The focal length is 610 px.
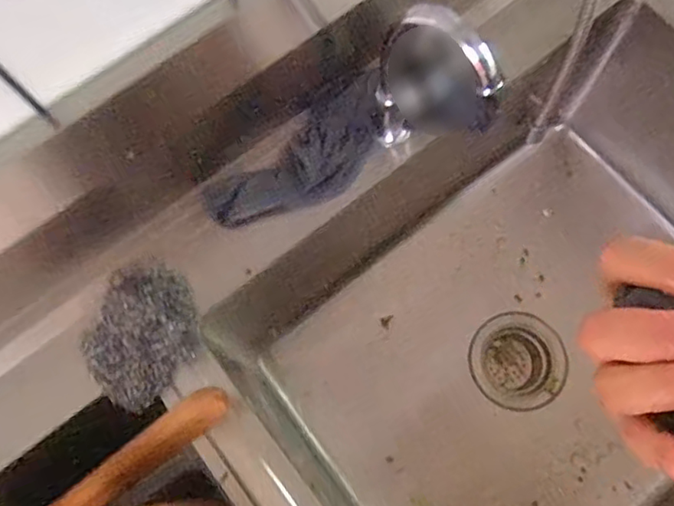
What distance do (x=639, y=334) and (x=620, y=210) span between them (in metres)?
0.56

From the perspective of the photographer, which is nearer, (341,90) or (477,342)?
(341,90)

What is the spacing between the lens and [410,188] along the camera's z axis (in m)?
0.73

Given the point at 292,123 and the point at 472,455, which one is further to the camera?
the point at 472,455

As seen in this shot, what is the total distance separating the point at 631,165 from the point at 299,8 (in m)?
0.44

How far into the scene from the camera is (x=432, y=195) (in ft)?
2.40

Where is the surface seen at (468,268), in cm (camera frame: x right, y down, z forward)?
(16.0, 1.9, 73.2)

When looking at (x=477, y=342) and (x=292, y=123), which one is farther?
(x=477, y=342)

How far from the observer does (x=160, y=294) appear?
0.47m

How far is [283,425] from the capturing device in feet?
2.17

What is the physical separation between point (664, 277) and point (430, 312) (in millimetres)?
500

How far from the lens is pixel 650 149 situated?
0.66m

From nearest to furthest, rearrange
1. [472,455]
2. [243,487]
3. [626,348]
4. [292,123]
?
1. [626,348]
2. [243,487]
3. [292,123]
4. [472,455]

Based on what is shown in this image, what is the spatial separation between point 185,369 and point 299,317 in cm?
24.1

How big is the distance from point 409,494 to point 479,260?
282mm

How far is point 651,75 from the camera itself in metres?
0.60

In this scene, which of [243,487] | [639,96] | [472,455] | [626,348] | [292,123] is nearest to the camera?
[626,348]

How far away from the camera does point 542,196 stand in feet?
2.44

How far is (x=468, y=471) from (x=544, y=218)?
314mm

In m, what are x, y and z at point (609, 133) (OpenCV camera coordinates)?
(0.317, -0.139, 0.698)

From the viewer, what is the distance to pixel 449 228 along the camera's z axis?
73.6 cm

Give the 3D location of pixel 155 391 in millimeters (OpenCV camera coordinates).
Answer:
(-138, 105, 464)

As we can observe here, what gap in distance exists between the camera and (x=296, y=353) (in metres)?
0.70
